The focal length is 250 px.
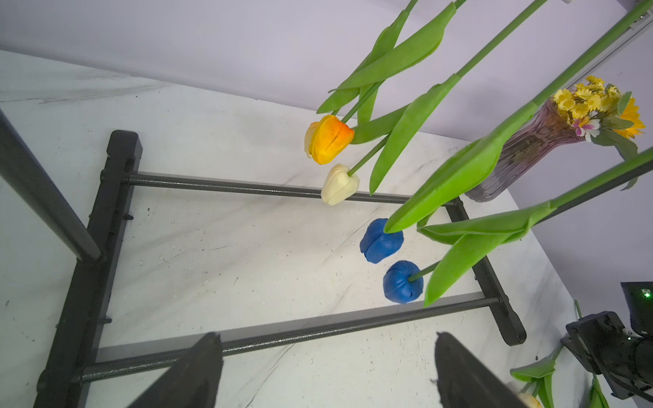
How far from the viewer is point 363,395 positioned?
0.293 m

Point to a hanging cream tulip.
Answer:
(339, 185)

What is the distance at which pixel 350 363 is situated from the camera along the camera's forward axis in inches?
12.02

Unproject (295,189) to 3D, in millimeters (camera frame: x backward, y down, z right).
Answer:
(-390, -20, -49)

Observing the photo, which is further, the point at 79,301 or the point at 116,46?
the point at 116,46

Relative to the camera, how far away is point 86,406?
0.690 feet

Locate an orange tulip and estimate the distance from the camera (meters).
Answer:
(330,139), 0.217 meters

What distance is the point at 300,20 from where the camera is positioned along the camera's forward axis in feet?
1.313

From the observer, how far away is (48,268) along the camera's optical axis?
24.3cm

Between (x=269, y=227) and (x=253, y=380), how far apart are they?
168 mm

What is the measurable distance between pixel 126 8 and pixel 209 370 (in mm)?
462

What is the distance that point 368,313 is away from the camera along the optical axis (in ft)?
1.138

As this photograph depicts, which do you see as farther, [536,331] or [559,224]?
[559,224]

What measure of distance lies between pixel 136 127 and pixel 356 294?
0.374m

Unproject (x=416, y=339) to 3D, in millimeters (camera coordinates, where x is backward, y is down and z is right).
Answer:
(-355, 183, 129)

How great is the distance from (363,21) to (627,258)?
0.713m

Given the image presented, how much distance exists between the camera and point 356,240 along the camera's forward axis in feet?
1.309

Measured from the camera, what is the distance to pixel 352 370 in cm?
30.2

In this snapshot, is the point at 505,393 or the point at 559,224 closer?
the point at 505,393
